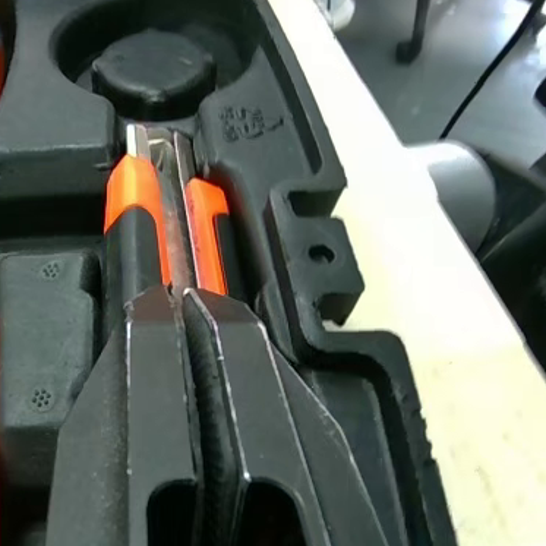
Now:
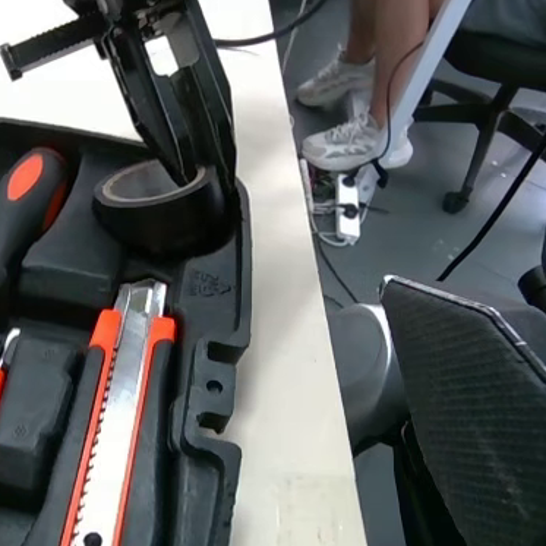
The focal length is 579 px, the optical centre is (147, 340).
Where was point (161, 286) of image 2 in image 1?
[182, 139]
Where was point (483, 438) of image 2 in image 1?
on the gripper
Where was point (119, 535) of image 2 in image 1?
hidden
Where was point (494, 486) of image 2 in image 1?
on the gripper
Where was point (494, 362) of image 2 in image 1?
on the gripper
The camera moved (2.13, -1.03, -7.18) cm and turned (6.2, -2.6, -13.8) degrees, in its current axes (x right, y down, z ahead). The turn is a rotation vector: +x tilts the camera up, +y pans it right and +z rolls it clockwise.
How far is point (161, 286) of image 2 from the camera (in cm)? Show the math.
Match in image 1: (182, 139)
Lens distortion: small
Without the rotation = (182, 139) rotated by (-6.2, 2.6, 13.8) degrees = (245, 222)
Shift in x = 245 - 161 = 84 px
Pixels from centre = 245 - 147 = 98 px
Depth = (focal length * move right - pixels from centre * move ahead) / shift = (579 * 2.13 - 98 * (-7.18)) / 84 = (1233.27 - (-703.64)) / 84 = 1936.91 / 84 = 23.1 cm
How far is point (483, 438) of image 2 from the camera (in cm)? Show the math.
Match in image 1: it moves with the camera, so can't triangulate
Estimated depth ~ 7.1 cm
